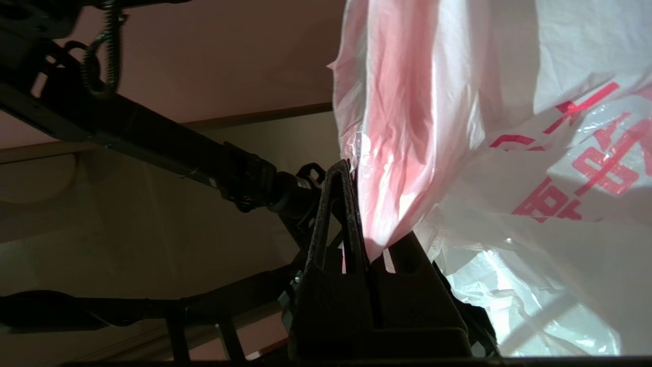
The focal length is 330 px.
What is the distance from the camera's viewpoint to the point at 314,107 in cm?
80.5

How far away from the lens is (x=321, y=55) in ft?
2.402

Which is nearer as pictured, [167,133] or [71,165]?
[167,133]

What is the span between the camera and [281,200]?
0.636 metres

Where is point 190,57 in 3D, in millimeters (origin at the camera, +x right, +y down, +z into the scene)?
(-254, -238, 606)

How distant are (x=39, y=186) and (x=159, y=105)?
30.8 cm

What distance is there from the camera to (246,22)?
2.032 ft

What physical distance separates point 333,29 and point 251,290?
0.598 metres

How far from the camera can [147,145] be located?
0.443m

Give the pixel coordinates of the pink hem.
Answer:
(403,153)

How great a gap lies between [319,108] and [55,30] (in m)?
0.572

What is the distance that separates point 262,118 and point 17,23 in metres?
0.484

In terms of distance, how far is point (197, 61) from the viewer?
0.617 meters

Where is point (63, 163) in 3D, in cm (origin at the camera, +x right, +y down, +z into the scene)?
(-54.8, -4.5, 67.5)

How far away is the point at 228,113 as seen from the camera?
701 mm

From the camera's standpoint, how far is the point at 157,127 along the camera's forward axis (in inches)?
17.99

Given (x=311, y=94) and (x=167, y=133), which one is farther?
(x=311, y=94)
